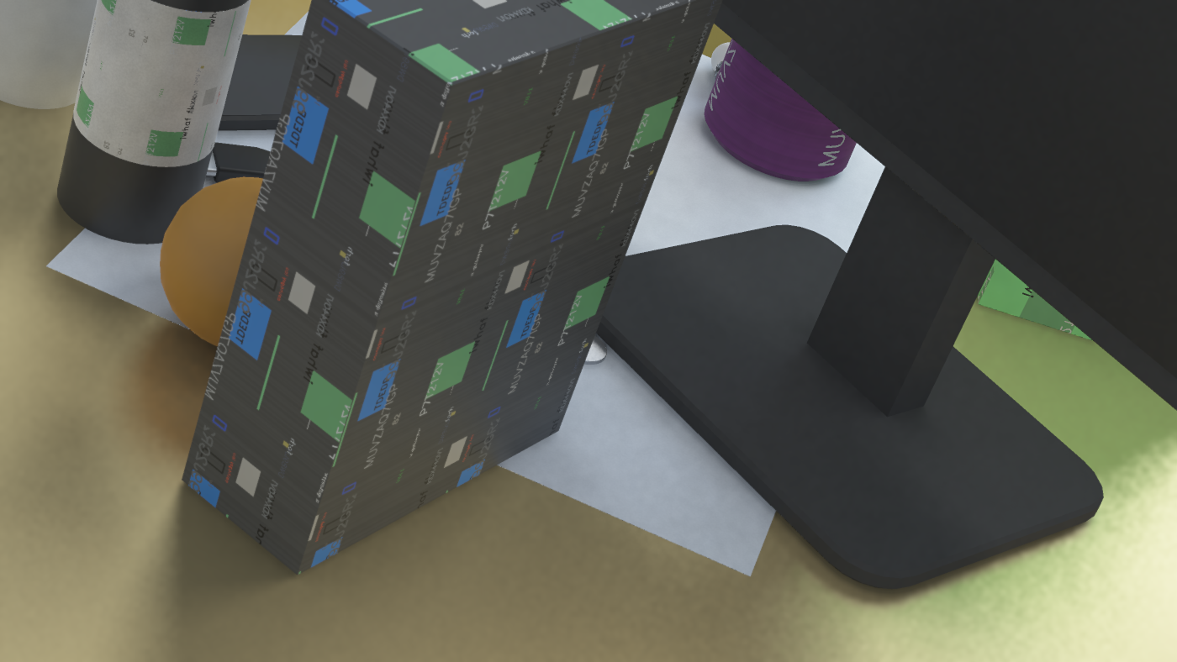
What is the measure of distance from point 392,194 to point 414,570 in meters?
0.174

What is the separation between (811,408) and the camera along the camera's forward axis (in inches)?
40.99

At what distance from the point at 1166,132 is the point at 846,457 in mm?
204

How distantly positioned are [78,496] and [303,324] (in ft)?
0.378

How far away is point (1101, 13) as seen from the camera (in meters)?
0.920

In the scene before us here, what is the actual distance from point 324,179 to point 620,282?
0.299m

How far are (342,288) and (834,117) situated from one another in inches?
12.06

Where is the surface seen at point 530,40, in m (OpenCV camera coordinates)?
(-0.019, -0.097, 0.790)

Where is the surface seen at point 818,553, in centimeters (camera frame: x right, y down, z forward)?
(9.5, 9.1, 97.6)

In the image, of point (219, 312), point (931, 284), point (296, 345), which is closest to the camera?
point (296, 345)

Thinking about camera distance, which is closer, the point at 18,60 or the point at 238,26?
the point at 238,26

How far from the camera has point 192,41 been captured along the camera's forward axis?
3.118 feet

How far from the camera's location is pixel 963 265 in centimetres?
101.0

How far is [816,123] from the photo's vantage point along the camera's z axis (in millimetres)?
1198

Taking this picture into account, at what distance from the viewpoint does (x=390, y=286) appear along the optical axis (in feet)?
2.612

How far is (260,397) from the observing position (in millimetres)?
850

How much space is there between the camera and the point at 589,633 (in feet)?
2.926

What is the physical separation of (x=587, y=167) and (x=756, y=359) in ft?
0.728

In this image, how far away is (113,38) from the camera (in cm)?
95.5

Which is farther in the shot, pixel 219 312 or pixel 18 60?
pixel 18 60

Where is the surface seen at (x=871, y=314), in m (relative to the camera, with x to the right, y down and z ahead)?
(0.125, -0.007, 1.051)

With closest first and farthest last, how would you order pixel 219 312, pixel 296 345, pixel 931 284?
1. pixel 296 345
2. pixel 219 312
3. pixel 931 284
